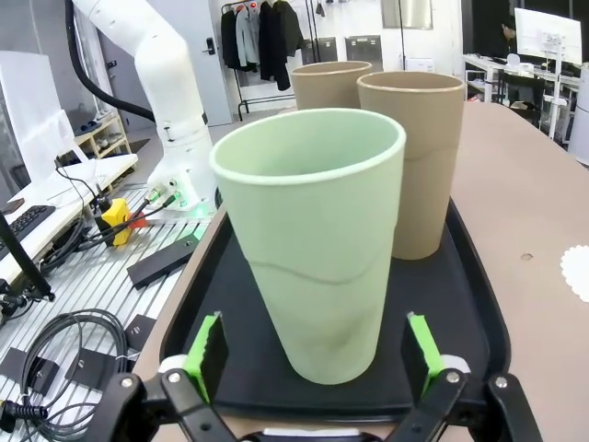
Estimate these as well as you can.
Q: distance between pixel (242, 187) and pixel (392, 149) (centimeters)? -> 5.7 centimeters.
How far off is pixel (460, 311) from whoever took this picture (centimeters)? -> 23.9 centimeters.
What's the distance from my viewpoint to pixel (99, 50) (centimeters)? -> 369.4 centimeters.
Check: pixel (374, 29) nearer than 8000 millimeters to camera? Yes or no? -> Yes.
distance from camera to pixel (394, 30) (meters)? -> 3.280 meters.
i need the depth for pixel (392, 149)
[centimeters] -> 11.8 centimeters.
